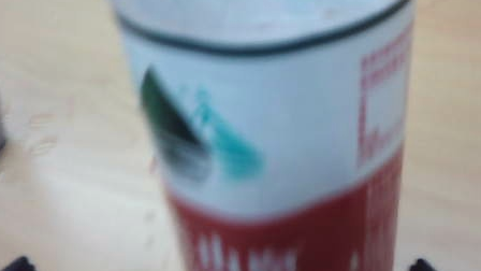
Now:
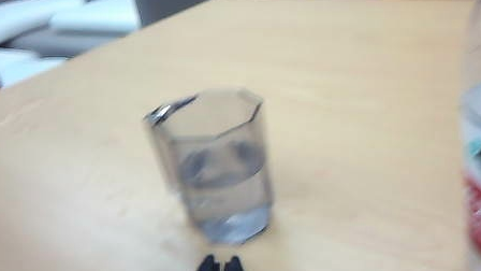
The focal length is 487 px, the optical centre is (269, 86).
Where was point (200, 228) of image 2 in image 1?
out of view
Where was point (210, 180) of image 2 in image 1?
out of view
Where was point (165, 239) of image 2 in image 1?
out of view
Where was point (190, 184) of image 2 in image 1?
out of view
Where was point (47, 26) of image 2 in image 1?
out of view
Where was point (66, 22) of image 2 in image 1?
out of view
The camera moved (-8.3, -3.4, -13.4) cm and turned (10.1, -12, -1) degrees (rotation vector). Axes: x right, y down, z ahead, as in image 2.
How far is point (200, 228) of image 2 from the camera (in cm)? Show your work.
Match in image 1: out of view, so can't triangulate
Estimated depth: about 38.6 cm
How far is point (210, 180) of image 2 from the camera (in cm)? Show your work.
Match in image 1: out of view, so can't triangulate
Estimated depth: about 35.2 cm
